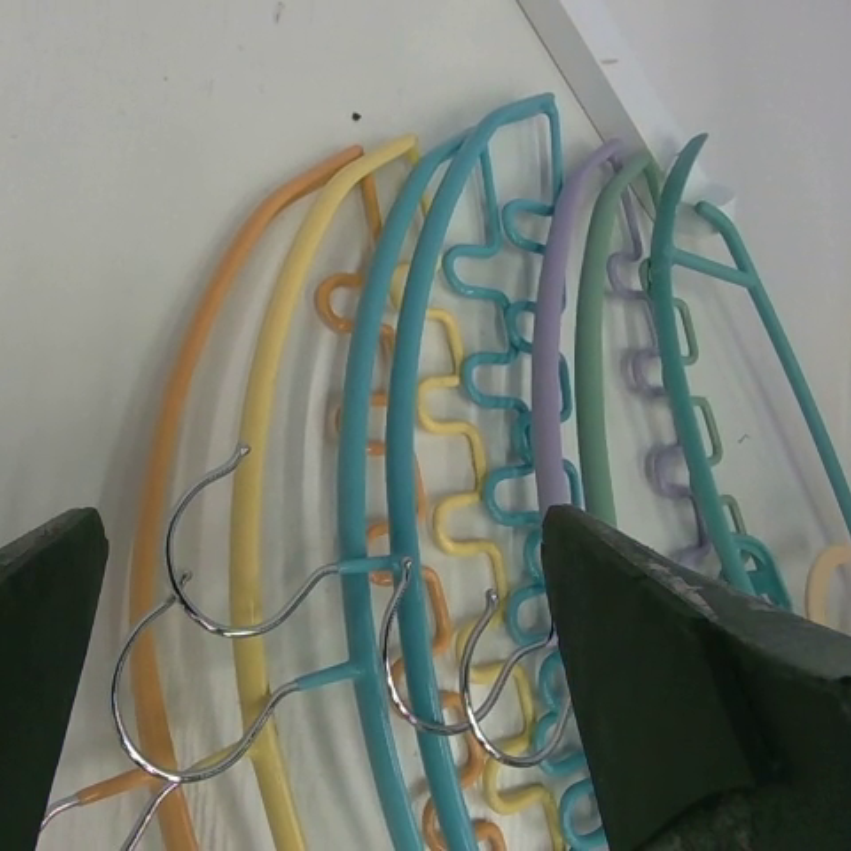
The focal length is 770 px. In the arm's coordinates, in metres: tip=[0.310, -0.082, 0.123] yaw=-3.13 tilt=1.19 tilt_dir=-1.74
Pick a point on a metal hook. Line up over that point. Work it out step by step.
Metal hook: at (541, 754)
Where the gripper would land: (182, 570)
Offset right in the image ≈ 0.136 m
Offset up in the image ≈ -0.063 m
Image right, in the arm's axes = (cos(yaw), sin(yaw)) = (cos(-3.13), sin(-3.13)) = (-1.000, -0.012)
Image up, in the arm's axes = (-sin(yaw), cos(yaw)) = (0.012, -1.000)
Move = offset right × image right + offset up × image up = 0.136 × (-1.000, -0.012) + (-0.063) × (0.012, -1.000) = (-0.137, 0.061) m
Goal = tip + move = (0.310, -0.082) + (-0.137, 0.061) = (0.173, -0.021) m
Distance to move = √((-0.137)² + 0.061²) = 0.150 m
Lined up before the move (within 0.02 m)? 0.150 ≥ 0.02, so no
